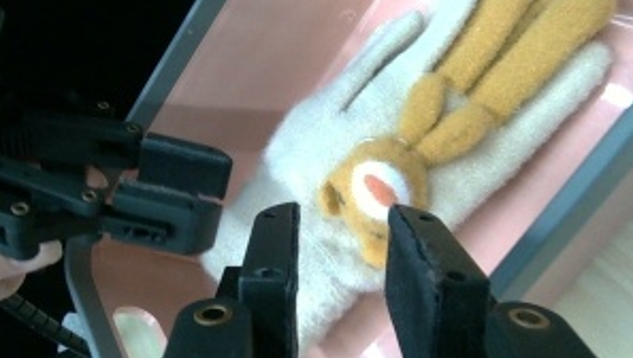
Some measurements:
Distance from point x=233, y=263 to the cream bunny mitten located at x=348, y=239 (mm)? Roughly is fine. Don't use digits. Sixty-seven millimetres.
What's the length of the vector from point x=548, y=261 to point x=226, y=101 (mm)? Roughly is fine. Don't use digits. One hundred ninety-five millimetres.
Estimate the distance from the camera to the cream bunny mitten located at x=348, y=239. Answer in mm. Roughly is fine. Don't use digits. One hundred ninety millimetres.
